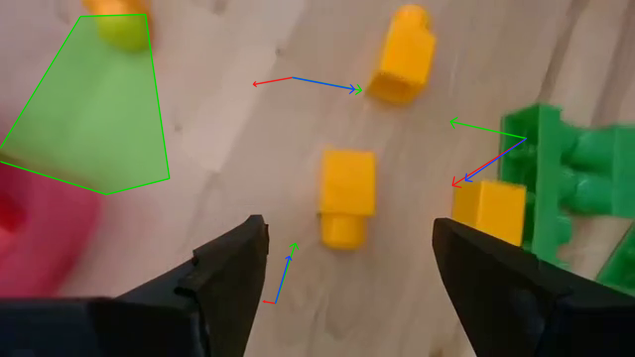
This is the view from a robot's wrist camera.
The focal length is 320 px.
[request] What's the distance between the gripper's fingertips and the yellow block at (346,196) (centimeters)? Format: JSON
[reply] {"value_cm": 8.5}
